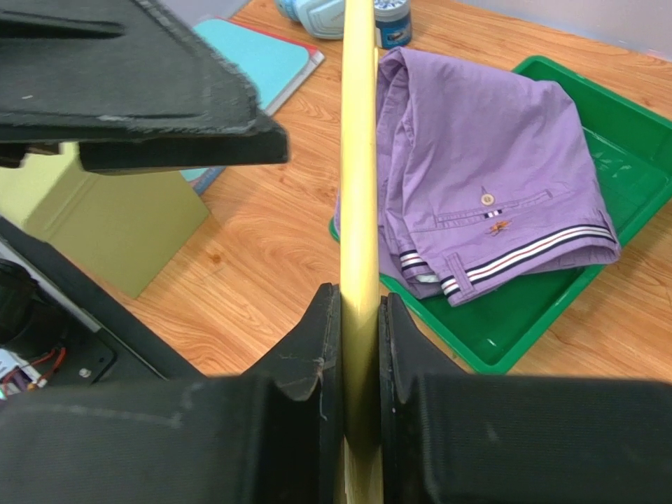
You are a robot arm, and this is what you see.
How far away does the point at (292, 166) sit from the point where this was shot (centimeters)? 64.7 centimeters.
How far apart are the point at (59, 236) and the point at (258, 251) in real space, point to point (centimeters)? I get 21.6 centimeters.
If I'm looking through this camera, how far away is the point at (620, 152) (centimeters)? Roughly 54.8 centimeters.
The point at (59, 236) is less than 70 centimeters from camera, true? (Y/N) Y
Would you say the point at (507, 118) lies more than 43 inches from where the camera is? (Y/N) N
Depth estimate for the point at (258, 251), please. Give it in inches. It's about 23.2 inches away.
